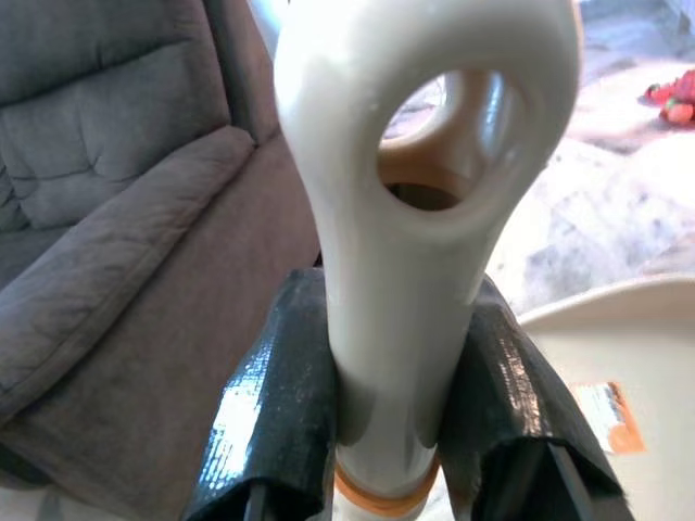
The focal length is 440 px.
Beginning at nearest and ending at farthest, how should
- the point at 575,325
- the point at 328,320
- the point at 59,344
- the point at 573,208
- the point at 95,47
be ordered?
the point at 328,320, the point at 575,325, the point at 59,344, the point at 95,47, the point at 573,208

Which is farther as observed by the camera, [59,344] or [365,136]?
[59,344]

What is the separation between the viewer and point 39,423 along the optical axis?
55.0cm

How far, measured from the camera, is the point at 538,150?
0.072 m

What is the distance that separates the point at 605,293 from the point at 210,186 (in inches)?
28.34

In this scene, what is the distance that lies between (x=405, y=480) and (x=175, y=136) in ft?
3.141

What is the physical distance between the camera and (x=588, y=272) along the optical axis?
1.037 m

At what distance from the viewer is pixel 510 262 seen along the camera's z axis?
1.143 meters

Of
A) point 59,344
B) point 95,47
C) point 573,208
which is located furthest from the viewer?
point 573,208

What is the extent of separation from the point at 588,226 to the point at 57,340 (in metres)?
1.174

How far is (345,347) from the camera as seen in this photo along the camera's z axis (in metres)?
0.063

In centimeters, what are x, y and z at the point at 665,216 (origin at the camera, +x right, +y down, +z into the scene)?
(77.8, -10.6, 110.4)

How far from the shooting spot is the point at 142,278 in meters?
0.704

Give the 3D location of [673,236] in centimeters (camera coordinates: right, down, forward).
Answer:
(75.9, -5.4, 104.8)

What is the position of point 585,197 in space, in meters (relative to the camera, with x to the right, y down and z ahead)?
(0.660, -0.176, 1.256)

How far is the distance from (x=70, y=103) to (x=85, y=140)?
8.1 cm

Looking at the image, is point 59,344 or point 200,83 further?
point 200,83

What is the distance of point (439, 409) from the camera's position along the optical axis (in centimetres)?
7.3

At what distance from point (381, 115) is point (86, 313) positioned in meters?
0.645

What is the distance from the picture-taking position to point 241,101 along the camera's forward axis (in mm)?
994

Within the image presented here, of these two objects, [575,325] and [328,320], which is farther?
[575,325]

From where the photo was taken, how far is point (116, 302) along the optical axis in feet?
2.076
